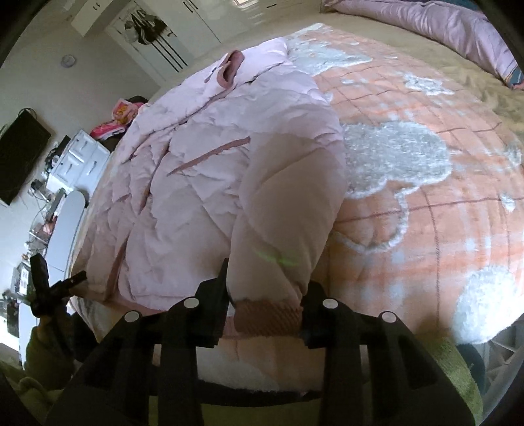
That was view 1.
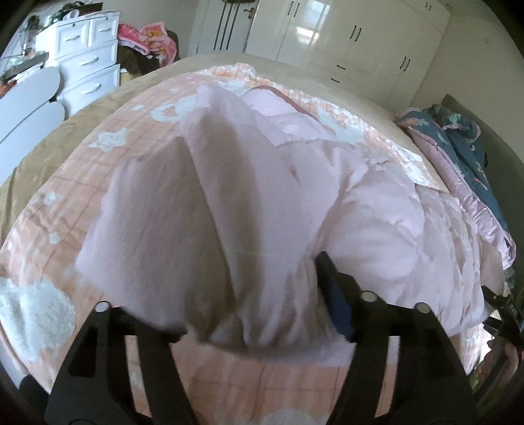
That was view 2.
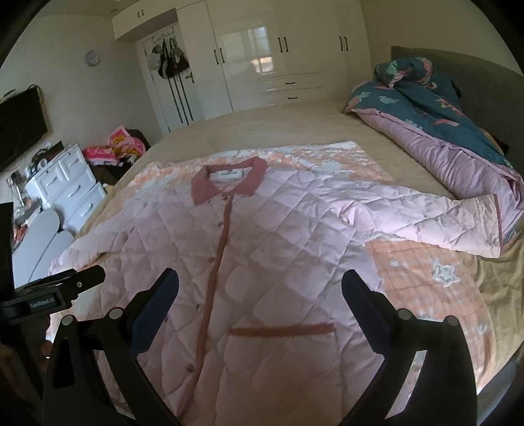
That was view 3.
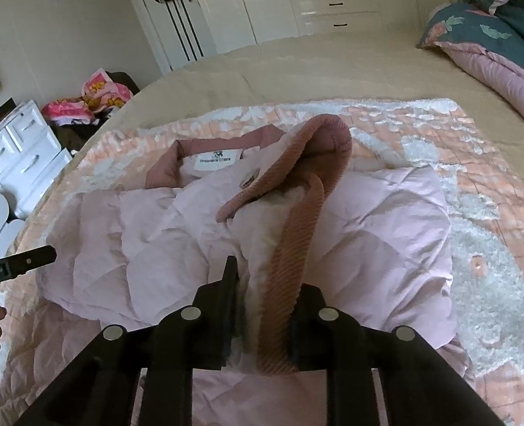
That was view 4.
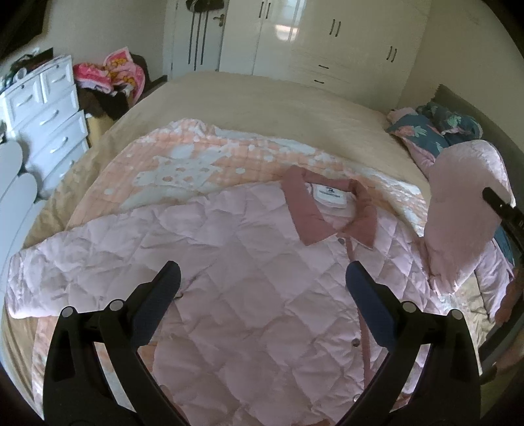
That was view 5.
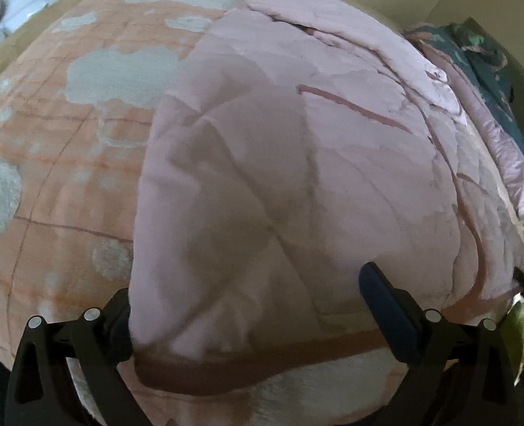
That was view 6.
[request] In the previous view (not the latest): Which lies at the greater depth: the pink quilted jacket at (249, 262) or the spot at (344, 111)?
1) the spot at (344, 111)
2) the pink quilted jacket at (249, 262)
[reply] 1
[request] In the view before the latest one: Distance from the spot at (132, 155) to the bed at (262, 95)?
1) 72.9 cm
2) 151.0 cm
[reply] 1
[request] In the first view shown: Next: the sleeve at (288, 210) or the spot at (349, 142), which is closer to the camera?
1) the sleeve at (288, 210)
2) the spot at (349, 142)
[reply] 1
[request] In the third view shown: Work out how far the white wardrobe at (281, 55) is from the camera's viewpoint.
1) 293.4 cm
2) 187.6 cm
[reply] 2
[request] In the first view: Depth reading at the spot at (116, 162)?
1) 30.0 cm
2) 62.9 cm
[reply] 2
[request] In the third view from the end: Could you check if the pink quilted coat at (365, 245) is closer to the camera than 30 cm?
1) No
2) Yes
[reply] 2
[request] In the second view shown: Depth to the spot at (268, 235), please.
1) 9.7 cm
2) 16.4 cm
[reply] 1
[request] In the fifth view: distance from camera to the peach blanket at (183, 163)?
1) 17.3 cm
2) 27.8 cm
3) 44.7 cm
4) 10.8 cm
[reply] 3
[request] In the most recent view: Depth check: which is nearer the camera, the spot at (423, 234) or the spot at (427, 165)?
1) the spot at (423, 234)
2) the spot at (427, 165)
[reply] 1
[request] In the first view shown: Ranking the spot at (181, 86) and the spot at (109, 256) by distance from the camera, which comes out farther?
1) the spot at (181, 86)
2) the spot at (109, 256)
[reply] 1
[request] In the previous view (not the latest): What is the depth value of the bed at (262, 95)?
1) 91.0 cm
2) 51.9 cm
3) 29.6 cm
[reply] 1
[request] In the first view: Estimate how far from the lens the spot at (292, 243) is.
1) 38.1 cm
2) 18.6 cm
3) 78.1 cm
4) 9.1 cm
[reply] 4
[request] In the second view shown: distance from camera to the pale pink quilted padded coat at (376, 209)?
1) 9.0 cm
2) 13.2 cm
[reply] 2
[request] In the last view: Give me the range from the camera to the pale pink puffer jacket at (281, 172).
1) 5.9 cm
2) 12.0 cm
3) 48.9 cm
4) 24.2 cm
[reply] 2
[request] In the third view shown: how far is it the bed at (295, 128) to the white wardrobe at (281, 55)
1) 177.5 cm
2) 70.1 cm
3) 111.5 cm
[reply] 1
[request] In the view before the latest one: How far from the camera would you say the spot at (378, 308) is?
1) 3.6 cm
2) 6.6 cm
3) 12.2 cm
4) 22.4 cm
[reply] 2
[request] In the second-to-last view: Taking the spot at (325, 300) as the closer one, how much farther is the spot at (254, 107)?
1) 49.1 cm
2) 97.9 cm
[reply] 1
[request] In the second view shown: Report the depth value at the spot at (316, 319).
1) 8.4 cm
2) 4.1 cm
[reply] 1
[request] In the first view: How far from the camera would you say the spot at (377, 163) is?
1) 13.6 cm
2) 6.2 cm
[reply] 1
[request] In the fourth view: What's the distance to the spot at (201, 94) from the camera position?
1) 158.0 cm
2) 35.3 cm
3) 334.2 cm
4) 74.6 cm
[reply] 4
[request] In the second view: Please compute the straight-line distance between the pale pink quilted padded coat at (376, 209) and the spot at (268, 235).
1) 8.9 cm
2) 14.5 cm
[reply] 1
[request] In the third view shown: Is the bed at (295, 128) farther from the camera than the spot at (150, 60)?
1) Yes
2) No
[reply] 2
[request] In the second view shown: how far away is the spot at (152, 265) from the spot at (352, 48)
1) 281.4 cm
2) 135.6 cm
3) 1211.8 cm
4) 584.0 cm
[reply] 1
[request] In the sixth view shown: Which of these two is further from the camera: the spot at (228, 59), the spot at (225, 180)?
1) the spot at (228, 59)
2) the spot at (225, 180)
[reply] 1
